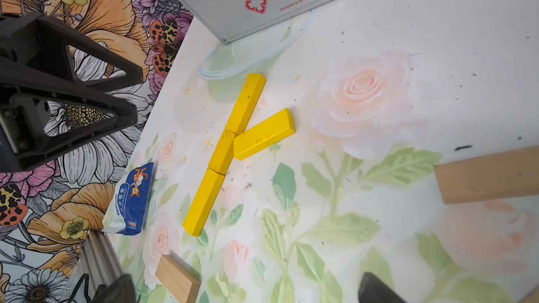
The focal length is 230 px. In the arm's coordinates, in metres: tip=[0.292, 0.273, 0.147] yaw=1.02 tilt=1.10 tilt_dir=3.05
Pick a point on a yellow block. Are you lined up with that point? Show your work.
Yellow block: pixel (275, 128)
Where the gripper would land if lowered vertically: (359, 279)
Error right in the picture ≈ -0.064 m
Error up in the picture ≈ 0.156 m
Picture right, in the arm's axes = (cos(yaw), sin(yaw)) = (cos(1.02), sin(1.02)) = (0.523, 0.852)
Picture up, in the arm's axes = (-sin(yaw), cos(yaw)) = (-0.852, 0.523)
Move = error right × picture right + error up × picture up = -0.064 × (0.523, 0.852) + 0.156 × (-0.852, 0.523) = (-0.166, 0.027) m
New position = tip + move = (0.292, 0.273) + (-0.166, 0.027) = (0.126, 0.300) m
Distance to move = √((-0.166)² + 0.027²) = 0.168 m
Lined up (within 0.02 m)? 0.168 ≥ 0.02, so no
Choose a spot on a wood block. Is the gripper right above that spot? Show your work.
Wood block: pixel (508, 175)
Where the gripper would land if lowered vertically: (359, 279)
Error right in the picture ≈ 0.107 m
Error up in the picture ≈ 0.057 m
Picture right, in the arm's axes = (cos(yaw), sin(yaw)) = (cos(1.02), sin(1.02)) = (0.523, 0.852)
Picture up, in the arm's axes = (-sin(yaw), cos(yaw)) = (-0.852, 0.523)
Move = error right × picture right + error up × picture up = 0.107 × (0.523, 0.852) + 0.057 × (-0.852, 0.523) = (0.007, 0.121) m
New position = tip + move = (0.292, 0.273) + (0.007, 0.121) = (0.299, 0.394) m
Distance to move = √(0.007² + 0.121²) = 0.121 m
Lined up (within 0.02 m)? 0.121 ≥ 0.02, so no
